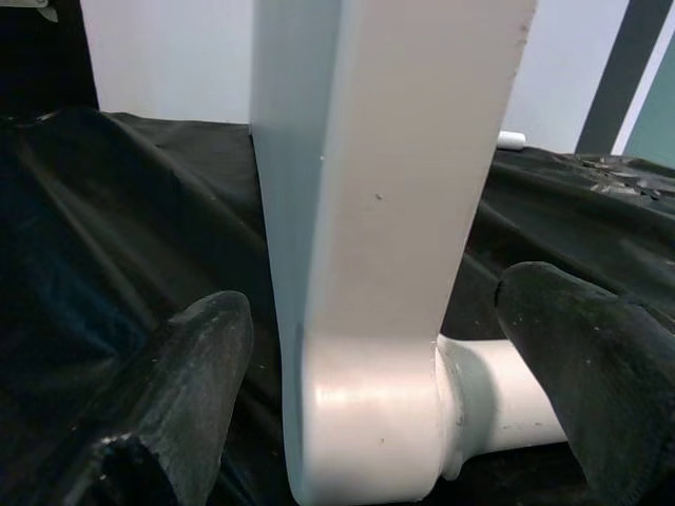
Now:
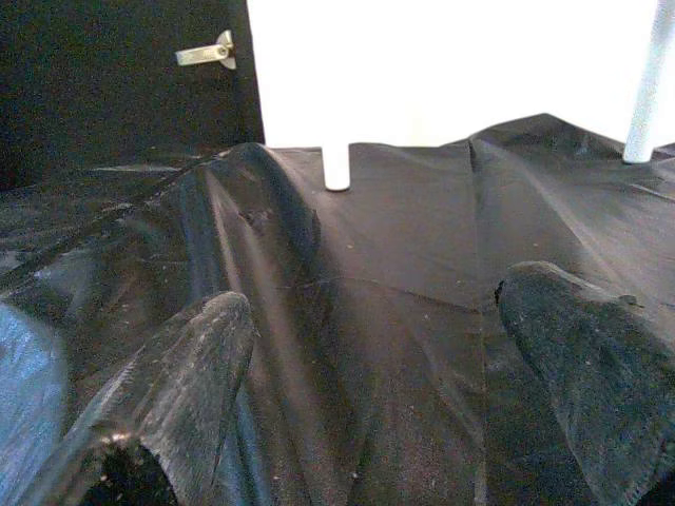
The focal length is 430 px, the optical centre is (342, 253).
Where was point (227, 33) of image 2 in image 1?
out of view
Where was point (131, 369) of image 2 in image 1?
on the gripper
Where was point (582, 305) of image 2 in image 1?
on the gripper
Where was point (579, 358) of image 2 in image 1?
on the gripper
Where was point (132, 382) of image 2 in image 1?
on the gripper
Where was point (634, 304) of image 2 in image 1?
on the gripper
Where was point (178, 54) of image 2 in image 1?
out of view
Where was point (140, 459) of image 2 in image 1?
on the gripper
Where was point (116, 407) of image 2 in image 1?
on the gripper
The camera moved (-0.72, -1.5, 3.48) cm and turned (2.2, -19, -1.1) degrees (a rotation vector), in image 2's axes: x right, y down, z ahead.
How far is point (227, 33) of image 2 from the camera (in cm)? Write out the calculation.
Same point in image 1: out of view, so can't triangulate
Depth by eye ≈ 63.5 cm
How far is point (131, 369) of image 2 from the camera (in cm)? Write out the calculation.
Same point in image 1: it moves with the camera, so can't triangulate
Depth by eye ≈ 6.5 cm
